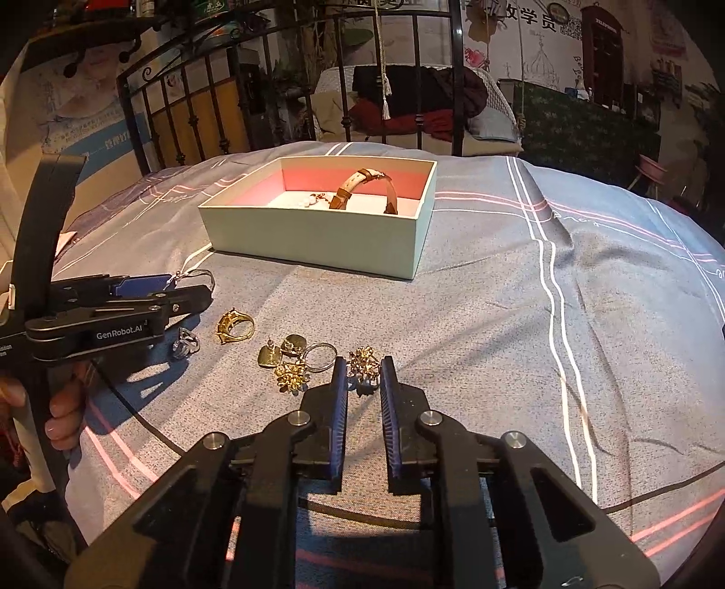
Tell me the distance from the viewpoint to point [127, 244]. Around 29.1cm.
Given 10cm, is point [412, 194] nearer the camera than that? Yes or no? No.
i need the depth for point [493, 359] Around 13.0cm.
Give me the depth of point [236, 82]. Around 66.7cm.
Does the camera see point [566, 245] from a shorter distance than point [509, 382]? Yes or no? No.
